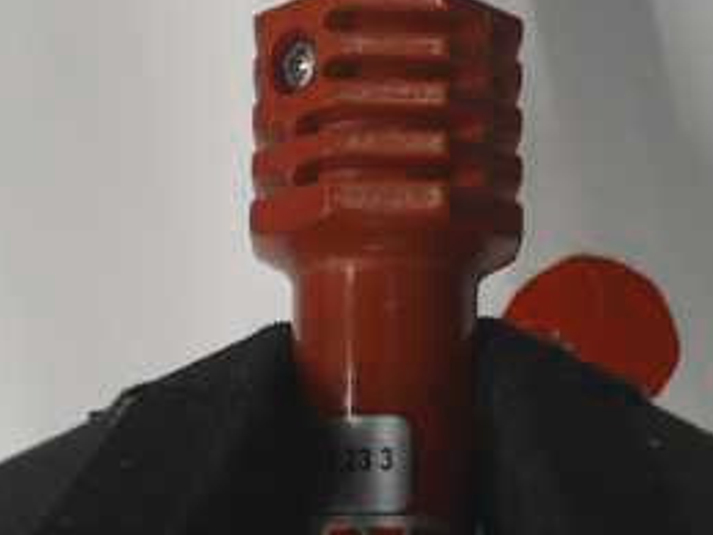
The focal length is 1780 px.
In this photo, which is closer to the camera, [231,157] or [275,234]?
[275,234]

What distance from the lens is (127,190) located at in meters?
0.224

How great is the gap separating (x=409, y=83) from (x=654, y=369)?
5.8 centimetres

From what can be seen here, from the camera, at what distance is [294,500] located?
0.488ft

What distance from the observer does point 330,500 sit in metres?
0.147

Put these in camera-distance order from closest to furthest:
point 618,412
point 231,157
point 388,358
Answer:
point 618,412 → point 388,358 → point 231,157

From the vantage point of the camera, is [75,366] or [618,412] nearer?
[618,412]

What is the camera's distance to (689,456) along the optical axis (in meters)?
0.107

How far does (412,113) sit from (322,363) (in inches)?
0.88

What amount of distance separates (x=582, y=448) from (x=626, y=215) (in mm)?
87

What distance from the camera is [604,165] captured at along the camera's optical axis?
0.194 m

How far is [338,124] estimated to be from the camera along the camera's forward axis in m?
0.152

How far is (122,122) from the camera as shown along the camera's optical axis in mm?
224

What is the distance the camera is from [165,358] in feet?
0.736

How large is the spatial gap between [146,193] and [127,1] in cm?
2.4

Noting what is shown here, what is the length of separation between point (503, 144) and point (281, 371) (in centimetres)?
3.0

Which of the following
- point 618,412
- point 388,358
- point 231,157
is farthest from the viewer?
point 231,157

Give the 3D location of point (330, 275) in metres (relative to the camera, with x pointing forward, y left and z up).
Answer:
(0.152, 0.002, -0.001)

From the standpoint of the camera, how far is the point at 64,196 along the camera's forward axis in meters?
0.225

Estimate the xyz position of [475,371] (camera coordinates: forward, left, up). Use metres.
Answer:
(0.150, -0.010, -0.009)

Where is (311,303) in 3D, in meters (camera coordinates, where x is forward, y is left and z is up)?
(0.153, 0.004, -0.003)

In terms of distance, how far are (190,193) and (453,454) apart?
84 mm
